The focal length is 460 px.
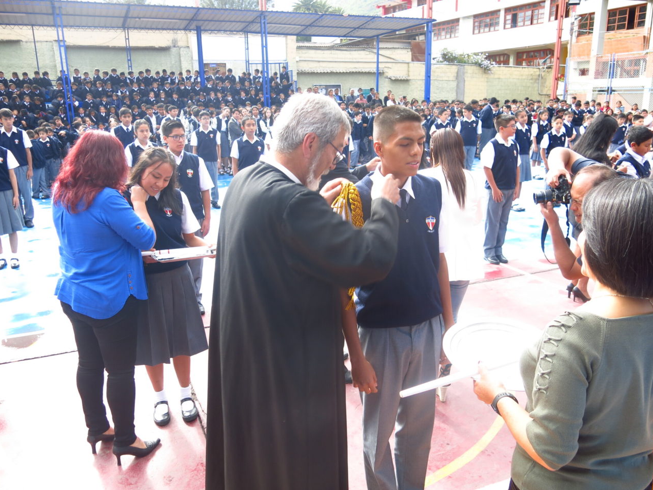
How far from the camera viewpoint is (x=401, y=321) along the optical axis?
202 centimetres

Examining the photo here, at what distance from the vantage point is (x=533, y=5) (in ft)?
112

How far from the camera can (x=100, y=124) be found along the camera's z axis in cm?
1380

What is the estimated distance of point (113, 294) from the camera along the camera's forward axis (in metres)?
2.27

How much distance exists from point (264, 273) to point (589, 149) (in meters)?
3.62

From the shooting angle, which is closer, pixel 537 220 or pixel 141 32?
pixel 537 220

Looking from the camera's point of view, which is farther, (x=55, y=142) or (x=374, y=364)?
(x=55, y=142)

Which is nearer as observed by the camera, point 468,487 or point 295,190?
point 295,190

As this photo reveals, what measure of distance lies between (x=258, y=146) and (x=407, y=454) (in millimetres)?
6573

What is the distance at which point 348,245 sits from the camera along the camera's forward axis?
4.44 ft

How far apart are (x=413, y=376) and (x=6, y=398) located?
2877 mm

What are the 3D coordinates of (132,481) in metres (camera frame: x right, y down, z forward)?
(-1.04, 1.27, 2.48)

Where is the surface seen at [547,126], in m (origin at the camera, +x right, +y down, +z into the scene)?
(6.51, -3.48, 13.64)

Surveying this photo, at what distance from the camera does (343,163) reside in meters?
3.69

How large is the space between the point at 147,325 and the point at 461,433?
6.62 ft

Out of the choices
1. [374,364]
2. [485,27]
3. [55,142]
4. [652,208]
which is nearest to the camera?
[652,208]

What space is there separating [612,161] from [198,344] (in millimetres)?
4583

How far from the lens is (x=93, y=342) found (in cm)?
242

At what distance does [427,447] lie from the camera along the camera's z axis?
2149 mm

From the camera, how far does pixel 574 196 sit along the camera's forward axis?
2.08 metres

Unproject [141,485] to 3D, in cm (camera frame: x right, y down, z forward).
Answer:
(-98, 127, 245)

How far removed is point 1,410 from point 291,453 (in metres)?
2.58

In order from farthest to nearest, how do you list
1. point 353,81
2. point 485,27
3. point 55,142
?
1. point 485,27
2. point 353,81
3. point 55,142
